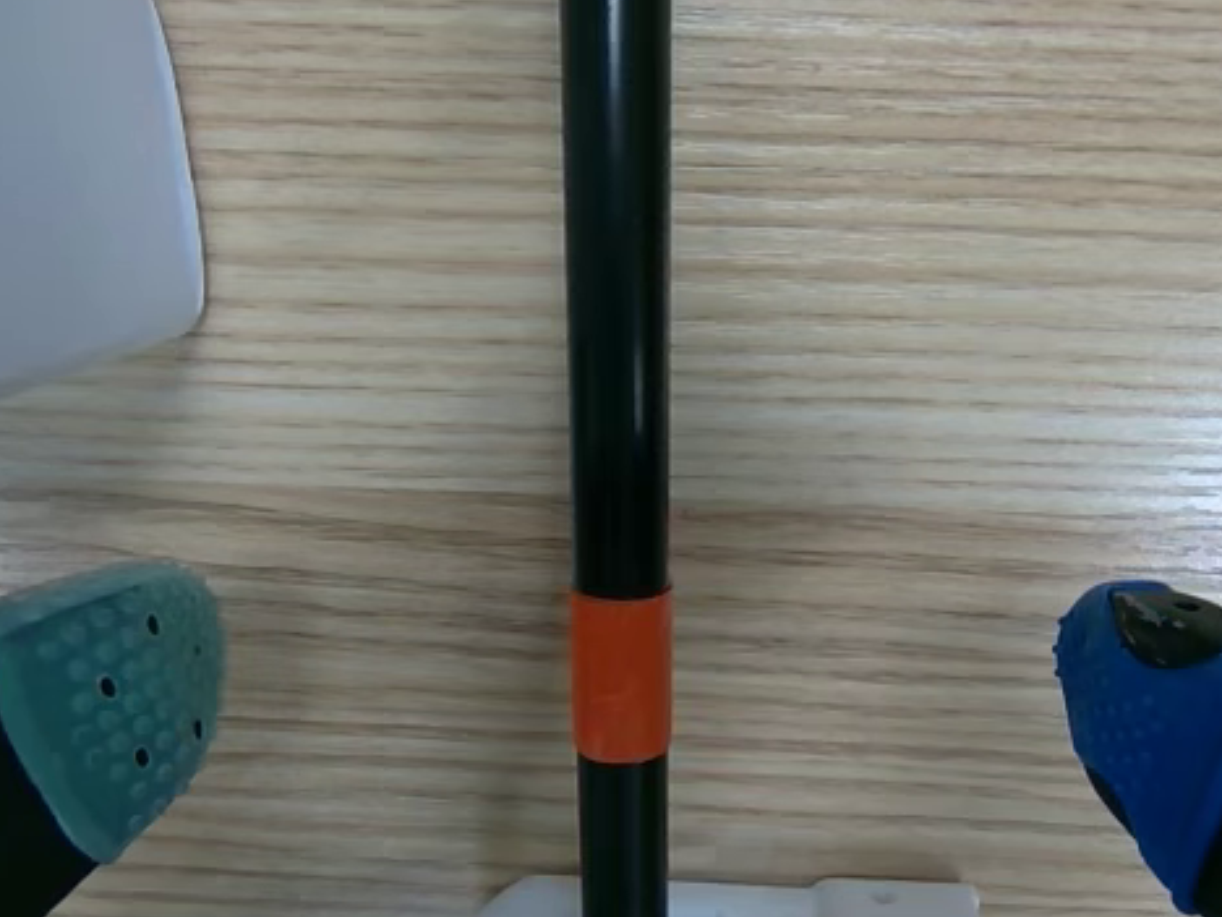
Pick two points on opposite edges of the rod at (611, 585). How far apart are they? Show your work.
Real span: about 1.1 cm
Endpoints: (573, 585), (669, 585)
Span in the image = 669 - 573 = 96 px
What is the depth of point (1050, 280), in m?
0.133
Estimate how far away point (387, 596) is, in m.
0.148
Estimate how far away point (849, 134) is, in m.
0.126
